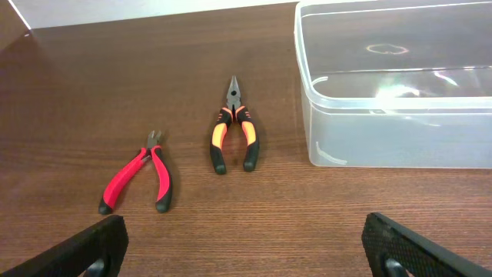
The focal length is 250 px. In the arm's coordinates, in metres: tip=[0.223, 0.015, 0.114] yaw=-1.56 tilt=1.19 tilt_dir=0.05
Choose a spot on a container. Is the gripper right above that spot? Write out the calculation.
Container: at (395, 55)
Spot straight below the gripper: below the image
Error right in the image ≈ 0.185 m
Error up in the image ≈ 0.256 m
Image right, in the arm's axes = (cos(yaw), sin(yaw)) = (cos(-1.56), sin(-1.56)) = (0.011, -1.000)
Image up, in the arm's axes = (-sin(yaw), cos(yaw)) = (1.000, 0.011)
Move = error right × image right + error up × image up = 0.185 × (0.011, -1.000) + 0.256 × (1.000, 0.011) = (0.258, -0.182) m
Target = tip + move = (0.223, 0.015) + (0.258, -0.182) = (0.481, -0.167) m
Distance to move = √(0.258² + (-0.182)²) = 0.316 m
Lined up (within 0.02 m)? 0.316 ≥ 0.02, so no
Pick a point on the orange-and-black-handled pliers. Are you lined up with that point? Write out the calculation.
Orange-and-black-handled pliers: at (234, 111)
Spot straight below the gripper: below the image
Error right in the image ≈ -0.026 m
Error up in the image ≈ 0.195 m
Image right, in the arm's axes = (cos(yaw), sin(yaw)) = (cos(-1.56), sin(-1.56)) = (0.011, -1.000)
Image up, in the arm's axes = (-sin(yaw), cos(yaw)) = (1.000, 0.011)
Move = error right × image right + error up × image up = -0.026 × (0.011, -1.000) + 0.195 × (1.000, 0.011) = (0.195, 0.028) m
Target = tip + move = (0.223, 0.015) + (0.195, 0.028) = (0.418, 0.043) m
Distance to move = √(0.195² + 0.028²) = 0.197 m
Lined up (within 0.02 m)? 0.197 ≥ 0.02, so no
